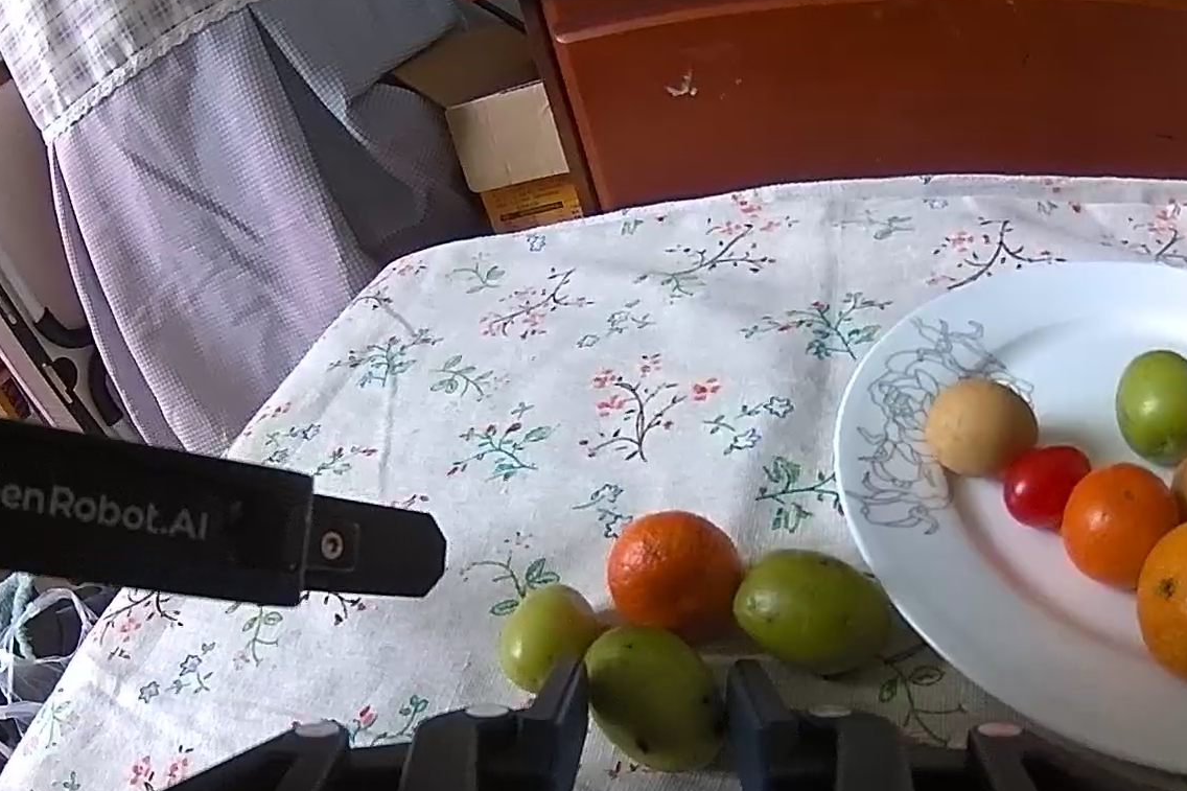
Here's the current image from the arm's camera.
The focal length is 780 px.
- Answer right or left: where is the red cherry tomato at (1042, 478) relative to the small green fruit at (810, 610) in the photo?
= right
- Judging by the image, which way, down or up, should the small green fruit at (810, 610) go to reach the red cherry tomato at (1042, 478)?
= up
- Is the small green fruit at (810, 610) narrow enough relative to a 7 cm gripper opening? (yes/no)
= yes
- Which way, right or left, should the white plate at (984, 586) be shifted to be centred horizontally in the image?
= left
